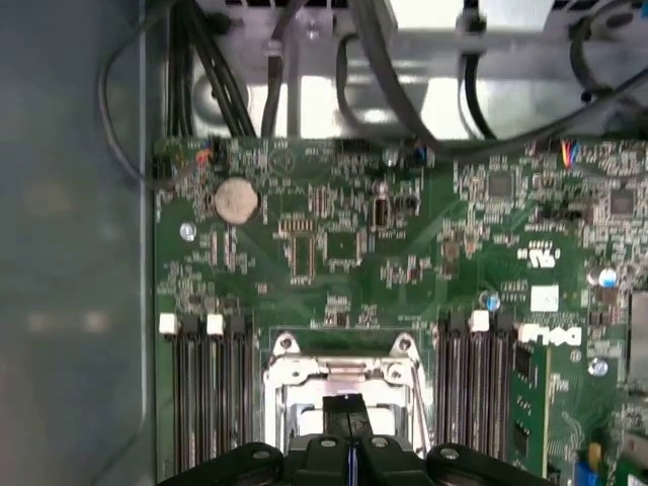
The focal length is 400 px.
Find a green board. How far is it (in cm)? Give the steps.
Pixel: (342, 243)
Edge pixels: (155, 310), (627, 312)
Span in pixels = √((627 − 155)² + (312 − 310)²) = 472 px
Actual span ≈ 22.5 cm
Distance = focal length × actual span ÷ span in pixels = 400 × 22.5 ÷ 472 = 19.1 cm
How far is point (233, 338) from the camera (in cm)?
17.7
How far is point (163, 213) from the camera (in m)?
0.188
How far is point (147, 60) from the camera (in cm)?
18.3
